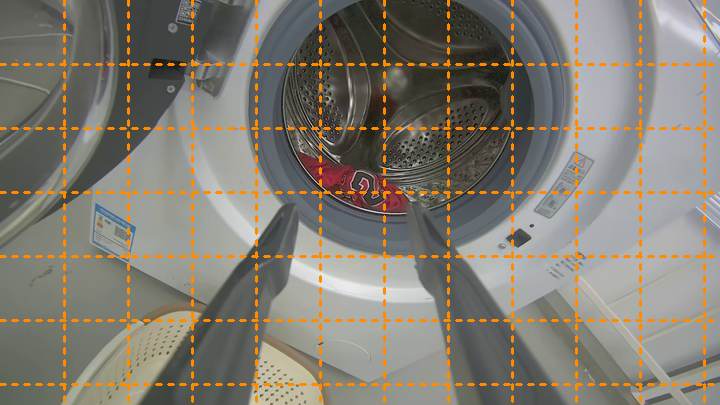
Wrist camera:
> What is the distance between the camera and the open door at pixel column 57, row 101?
Somewhere near 15.8 cm.
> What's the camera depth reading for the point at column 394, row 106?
Roughly 67.4 cm from the viewpoint.
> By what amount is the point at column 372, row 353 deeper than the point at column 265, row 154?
By about 18.3 cm.
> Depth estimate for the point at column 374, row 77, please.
Around 64.0 cm.
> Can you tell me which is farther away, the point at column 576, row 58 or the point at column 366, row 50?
The point at column 366, row 50 is farther.
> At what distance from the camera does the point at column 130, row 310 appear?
Depth: 46.6 cm.
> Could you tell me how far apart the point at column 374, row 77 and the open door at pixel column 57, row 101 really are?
Best guess: 57.2 cm.
